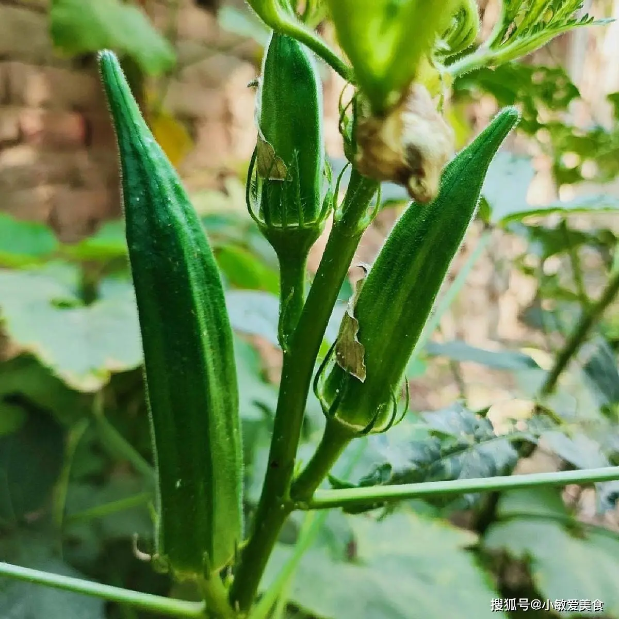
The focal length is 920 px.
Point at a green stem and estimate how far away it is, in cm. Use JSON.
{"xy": [298, 389], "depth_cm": 21.1}
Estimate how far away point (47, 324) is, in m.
0.325
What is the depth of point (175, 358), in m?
0.225
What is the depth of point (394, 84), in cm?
15.5
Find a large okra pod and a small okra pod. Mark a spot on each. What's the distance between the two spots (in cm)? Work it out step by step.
Large okra pod: at (180, 352), depth ≈ 22.5 cm
Small okra pod: at (404, 291), depth ≈ 21.2 cm
Difference in the image plane ≈ 5.5 cm
Depth difference = 22.5 − 21.2 = 1.3 cm
Straight-line distance = √(difference in the image plane² + depth difference²) = √(5.5² + 1.3²) = 5.7 cm
